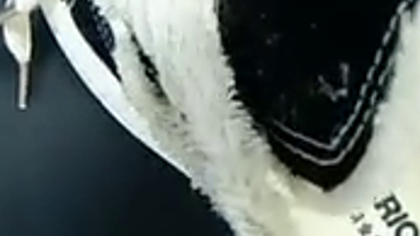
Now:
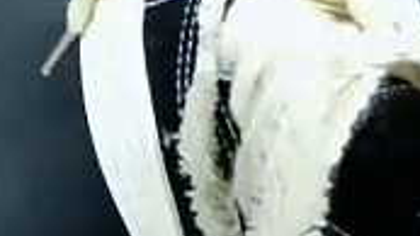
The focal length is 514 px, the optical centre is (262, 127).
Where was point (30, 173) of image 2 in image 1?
out of view
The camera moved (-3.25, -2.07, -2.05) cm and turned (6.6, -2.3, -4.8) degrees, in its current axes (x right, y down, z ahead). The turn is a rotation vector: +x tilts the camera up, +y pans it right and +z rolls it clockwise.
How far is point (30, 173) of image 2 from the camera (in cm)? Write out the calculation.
In image 1: out of view, so can't triangulate
Estimated depth: about 20.0 cm
